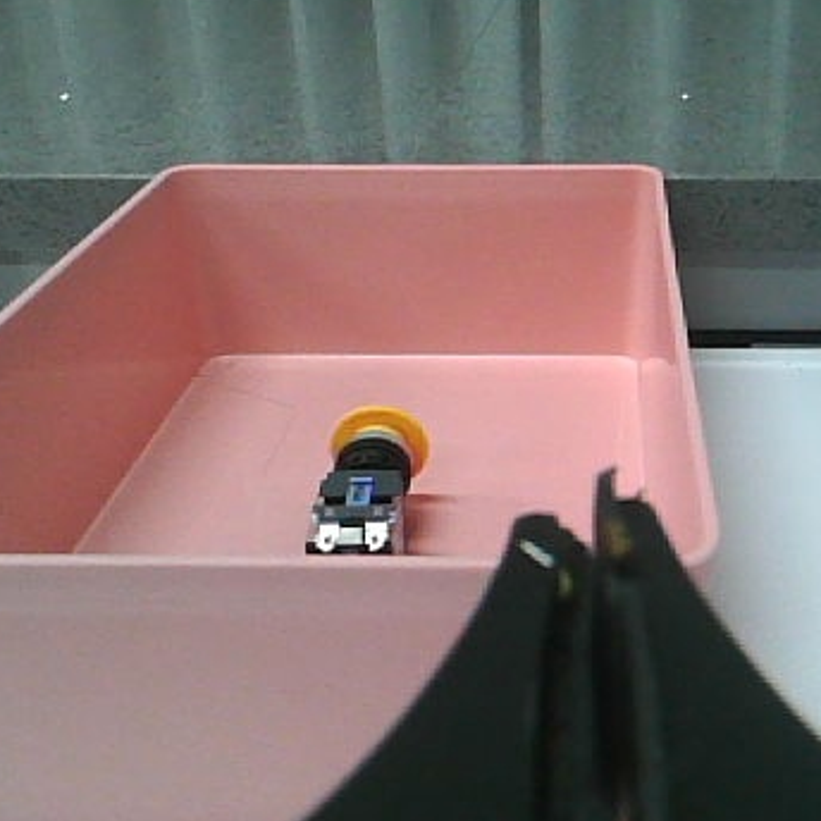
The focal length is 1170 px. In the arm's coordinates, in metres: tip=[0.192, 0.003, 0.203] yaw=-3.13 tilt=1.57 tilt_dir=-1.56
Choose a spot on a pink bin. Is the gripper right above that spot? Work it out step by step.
Pink bin: at (99, 690)
Going straight down, the gripper lands: below the picture
Gap right in the picture ≈ -0.126 m
Gap up in the picture ≈ 0.142 m
Picture right, in the arm's axes = (cos(yaw), sin(yaw)) = (cos(-3.13), sin(-3.13)) = (-1.000, -0.012)
Picture up, in the arm's axes = (-sin(yaw), cos(yaw)) = (0.012, -1.000)
Move = gap right × picture right + gap up × picture up = -0.126 × (-1.000, -0.012) + 0.142 × (0.012, -1.000) = (0.128, -0.140) m
New position = tip + move = (0.192, 0.003) + (0.128, -0.140) = (0.320, -0.137) m
Length of the move = √(0.128² + (-0.140)²) = 0.190 m
Lined up (within 0.02 m)? 0.190 ≥ 0.02, so no
